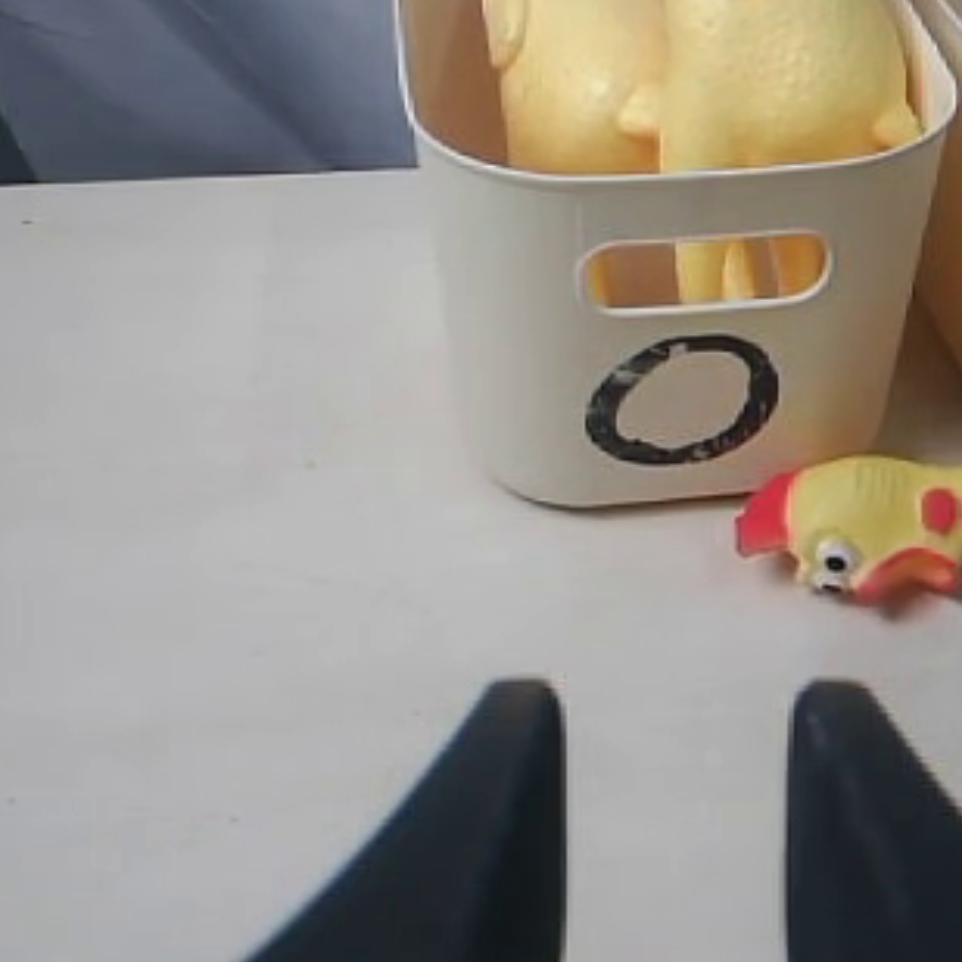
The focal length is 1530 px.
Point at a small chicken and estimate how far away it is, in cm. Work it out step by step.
Pixel: (867, 524)
Edges: (882, 459), (882, 599)
Size in the image = 599 - 459 = 140 px
Actual size ≈ 4.6 cm
Distance = focal length × actual size / size in the image = 1530 × 4.6 / 140 = 50.3 cm
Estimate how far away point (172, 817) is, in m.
0.441
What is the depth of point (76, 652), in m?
0.489
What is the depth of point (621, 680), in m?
0.484
